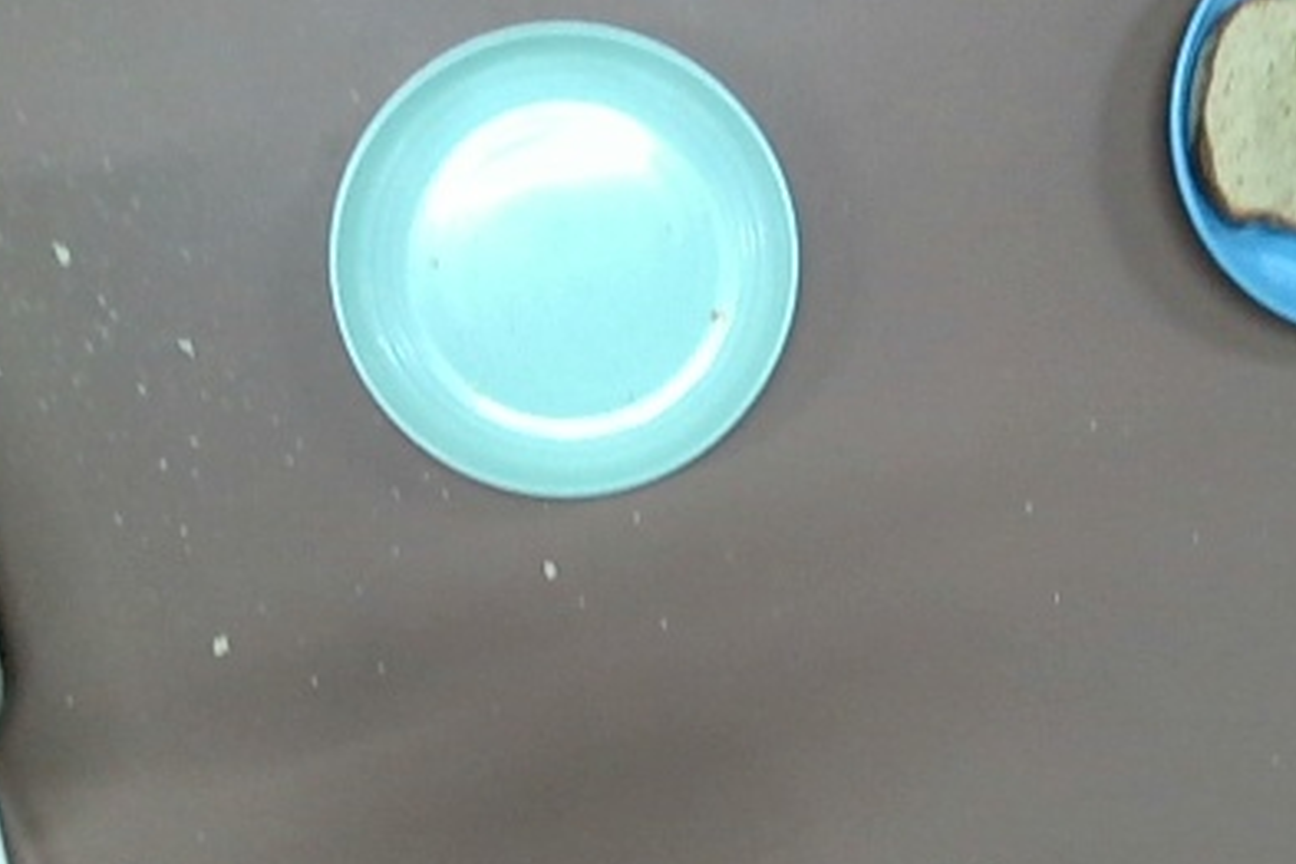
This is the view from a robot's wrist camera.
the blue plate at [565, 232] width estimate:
0.199 meters.
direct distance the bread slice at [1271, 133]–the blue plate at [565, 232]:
0.316 meters.
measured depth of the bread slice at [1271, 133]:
0.564 meters.
